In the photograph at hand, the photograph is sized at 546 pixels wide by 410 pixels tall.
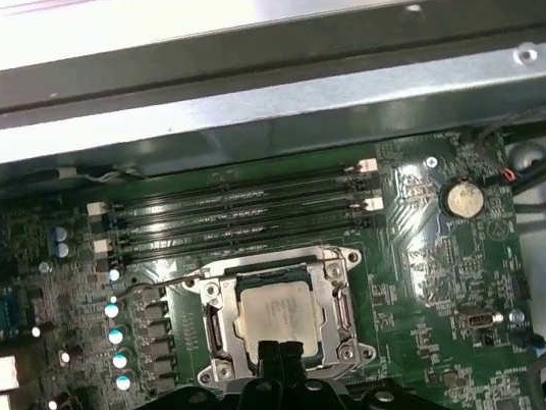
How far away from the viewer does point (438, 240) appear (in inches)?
9.24

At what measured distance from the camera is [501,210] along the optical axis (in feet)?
0.774

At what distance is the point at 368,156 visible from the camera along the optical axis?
0.232 m

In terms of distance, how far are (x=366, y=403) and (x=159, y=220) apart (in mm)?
155

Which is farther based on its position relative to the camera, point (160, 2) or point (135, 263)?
point (160, 2)

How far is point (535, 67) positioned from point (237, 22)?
0.207 metres

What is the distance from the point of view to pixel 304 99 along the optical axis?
83mm

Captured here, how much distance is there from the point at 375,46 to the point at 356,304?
17.7 cm

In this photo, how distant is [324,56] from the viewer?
0.082 metres

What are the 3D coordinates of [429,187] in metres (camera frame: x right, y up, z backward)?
(0.089, 0.010, -0.234)

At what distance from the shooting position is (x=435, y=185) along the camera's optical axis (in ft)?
0.770

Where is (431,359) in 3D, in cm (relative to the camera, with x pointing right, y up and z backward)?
(9.1, -8.8, -23.5)

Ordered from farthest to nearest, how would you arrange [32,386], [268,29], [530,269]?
1. [530,269]
2. [32,386]
3. [268,29]

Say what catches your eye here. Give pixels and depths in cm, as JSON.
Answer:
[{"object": "cpu", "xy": [281, 317], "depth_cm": 22.4}]

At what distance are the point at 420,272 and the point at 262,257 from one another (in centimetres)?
9.1

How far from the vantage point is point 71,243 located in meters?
0.227

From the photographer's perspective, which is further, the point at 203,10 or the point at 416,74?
the point at 203,10

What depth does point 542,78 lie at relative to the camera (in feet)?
0.284
